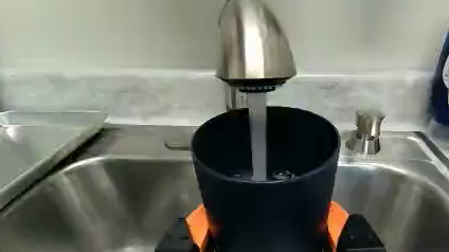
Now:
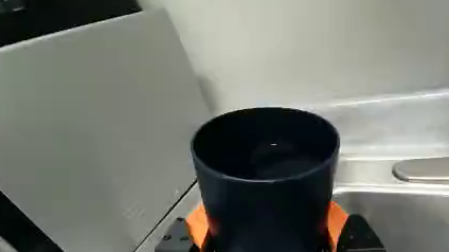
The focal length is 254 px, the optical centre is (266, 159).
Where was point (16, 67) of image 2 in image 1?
out of view
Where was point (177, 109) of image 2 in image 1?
out of view
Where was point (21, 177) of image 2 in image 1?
out of view
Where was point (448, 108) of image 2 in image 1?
[220, 87]
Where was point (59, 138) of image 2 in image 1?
out of view
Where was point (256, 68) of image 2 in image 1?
[31, 19]
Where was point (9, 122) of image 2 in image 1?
out of view
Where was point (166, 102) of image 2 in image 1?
out of view
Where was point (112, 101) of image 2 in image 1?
out of view
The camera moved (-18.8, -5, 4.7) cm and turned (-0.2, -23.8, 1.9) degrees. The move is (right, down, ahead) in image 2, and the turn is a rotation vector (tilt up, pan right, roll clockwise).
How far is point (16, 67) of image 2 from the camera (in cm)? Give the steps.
Same point in image 1: out of view, so can't triangulate
Depth by eye ≈ 26.1 cm
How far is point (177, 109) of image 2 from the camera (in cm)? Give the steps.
Same point in image 1: out of view, so can't triangulate
Depth by eye ≈ 45.6 cm
